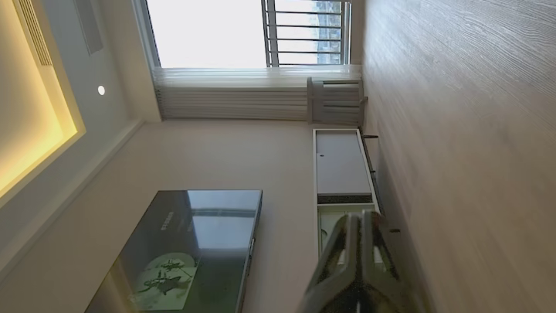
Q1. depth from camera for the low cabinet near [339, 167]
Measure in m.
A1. About 2.29 m

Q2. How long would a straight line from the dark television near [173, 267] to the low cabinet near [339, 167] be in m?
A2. About 1.10 m

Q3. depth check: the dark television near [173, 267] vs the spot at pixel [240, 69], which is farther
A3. The spot at pixel [240, 69]

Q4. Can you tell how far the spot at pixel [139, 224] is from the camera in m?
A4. About 2.68 m

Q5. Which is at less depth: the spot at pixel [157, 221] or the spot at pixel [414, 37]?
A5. The spot at pixel [414, 37]

